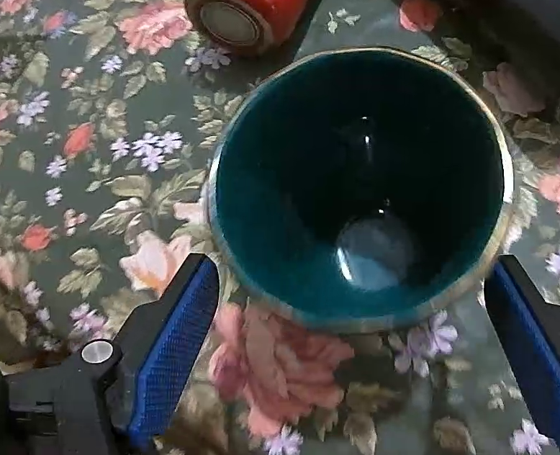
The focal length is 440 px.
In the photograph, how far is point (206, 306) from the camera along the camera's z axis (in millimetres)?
114

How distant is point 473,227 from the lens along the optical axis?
0.111 m

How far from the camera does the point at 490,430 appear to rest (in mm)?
147

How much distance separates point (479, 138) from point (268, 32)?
0.130m

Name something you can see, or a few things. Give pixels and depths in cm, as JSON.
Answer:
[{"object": "dark green cup", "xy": [361, 194], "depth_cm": 15.6}]

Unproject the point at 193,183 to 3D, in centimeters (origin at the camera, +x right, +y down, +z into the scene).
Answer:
(-4.2, -2.0, 21.2)

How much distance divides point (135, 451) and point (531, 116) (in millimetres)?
203

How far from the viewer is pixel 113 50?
0.263m

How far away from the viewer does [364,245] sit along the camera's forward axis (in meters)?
0.163

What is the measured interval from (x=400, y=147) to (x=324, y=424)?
0.111 metres

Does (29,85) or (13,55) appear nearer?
(29,85)

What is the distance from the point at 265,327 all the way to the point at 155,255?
63 millimetres

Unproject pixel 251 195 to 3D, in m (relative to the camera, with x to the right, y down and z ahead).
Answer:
(-0.008, -0.009, 0.121)

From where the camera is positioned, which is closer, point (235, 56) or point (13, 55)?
point (235, 56)

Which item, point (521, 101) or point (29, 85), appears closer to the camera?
point (521, 101)

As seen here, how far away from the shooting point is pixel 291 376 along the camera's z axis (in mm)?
174

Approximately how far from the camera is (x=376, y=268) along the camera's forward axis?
160mm

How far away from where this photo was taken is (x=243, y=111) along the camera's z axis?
0.112 m
